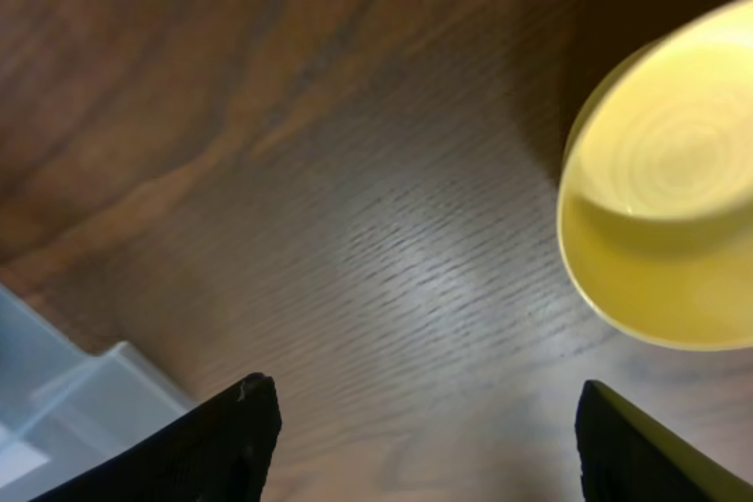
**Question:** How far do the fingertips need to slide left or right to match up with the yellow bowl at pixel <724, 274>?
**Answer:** right by 12.4 cm

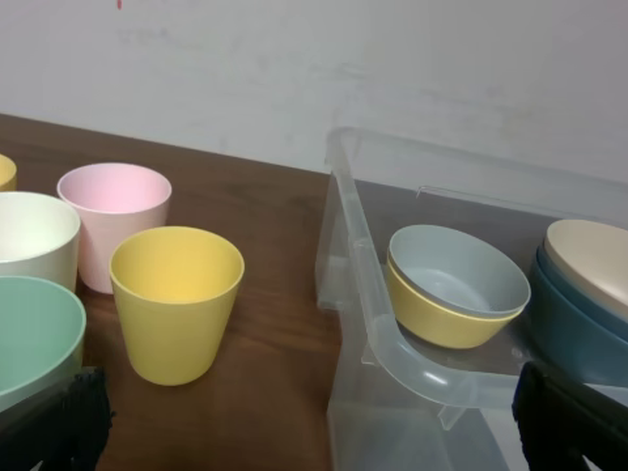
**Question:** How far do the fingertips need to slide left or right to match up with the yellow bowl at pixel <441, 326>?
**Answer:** right by 10.5 cm

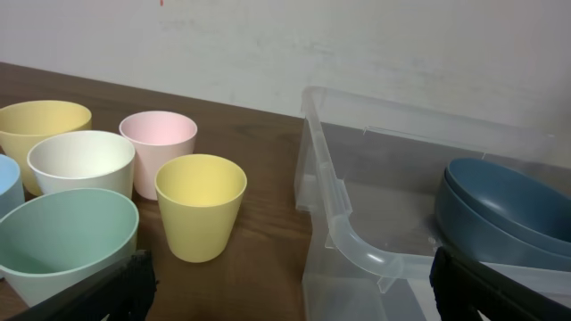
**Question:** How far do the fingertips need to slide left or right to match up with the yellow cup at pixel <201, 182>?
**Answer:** left by 8.7 cm

